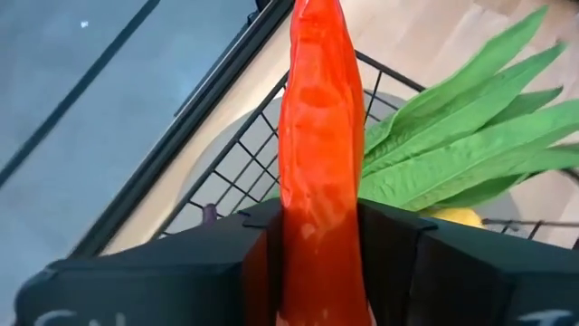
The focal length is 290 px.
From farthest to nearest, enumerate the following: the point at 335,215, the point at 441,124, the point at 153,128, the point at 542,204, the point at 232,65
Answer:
the point at 153,128 > the point at 232,65 > the point at 542,204 > the point at 441,124 > the point at 335,215

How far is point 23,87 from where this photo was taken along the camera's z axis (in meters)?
1.292

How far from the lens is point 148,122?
1167 millimetres

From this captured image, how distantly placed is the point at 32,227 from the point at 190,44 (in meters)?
0.970

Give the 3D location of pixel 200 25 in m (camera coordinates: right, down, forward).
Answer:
(-0.398, -0.606, 1.262)

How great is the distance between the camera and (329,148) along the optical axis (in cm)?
8.9

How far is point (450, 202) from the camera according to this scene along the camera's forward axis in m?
0.198

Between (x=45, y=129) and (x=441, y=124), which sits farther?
(x=45, y=129)

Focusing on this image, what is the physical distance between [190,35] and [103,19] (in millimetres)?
464

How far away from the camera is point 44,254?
1.104m

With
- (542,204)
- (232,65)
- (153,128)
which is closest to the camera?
(542,204)

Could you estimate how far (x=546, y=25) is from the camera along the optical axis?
34.0 centimetres

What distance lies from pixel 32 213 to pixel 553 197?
5.180 feet

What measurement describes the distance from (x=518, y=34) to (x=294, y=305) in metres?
0.199

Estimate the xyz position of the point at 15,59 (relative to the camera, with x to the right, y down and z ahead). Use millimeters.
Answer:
(-1281, -492, 1345)

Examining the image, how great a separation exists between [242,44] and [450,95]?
26.6cm

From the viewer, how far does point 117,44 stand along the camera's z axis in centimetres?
131.0

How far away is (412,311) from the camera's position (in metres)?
0.063

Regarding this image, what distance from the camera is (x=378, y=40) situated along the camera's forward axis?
364mm

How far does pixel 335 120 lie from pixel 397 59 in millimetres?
309

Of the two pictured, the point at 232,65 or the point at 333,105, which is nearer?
the point at 333,105

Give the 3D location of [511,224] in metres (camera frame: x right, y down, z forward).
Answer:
(0.216, 0.057, 0.285)

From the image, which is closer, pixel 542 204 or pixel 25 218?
pixel 542 204
